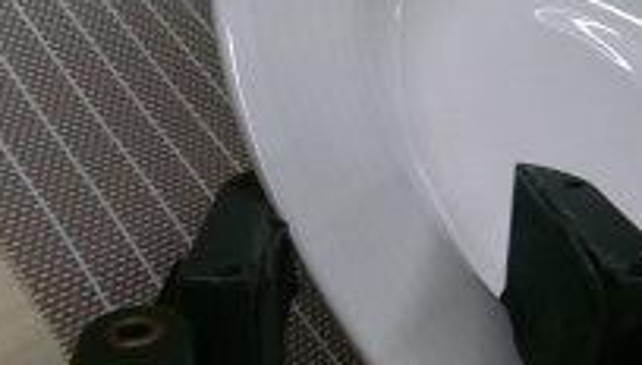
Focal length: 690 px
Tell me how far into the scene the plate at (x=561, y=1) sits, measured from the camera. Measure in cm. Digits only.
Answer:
18.6
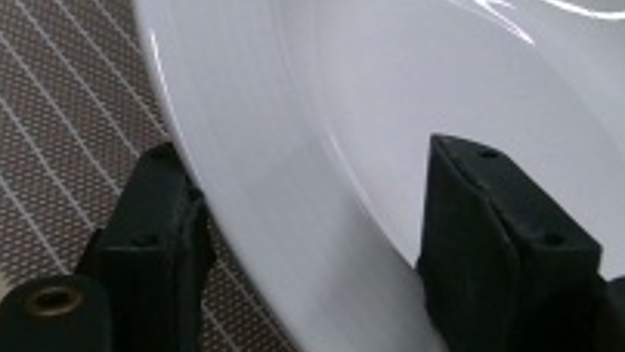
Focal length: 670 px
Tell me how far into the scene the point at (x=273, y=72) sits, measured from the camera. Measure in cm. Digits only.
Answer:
10.9
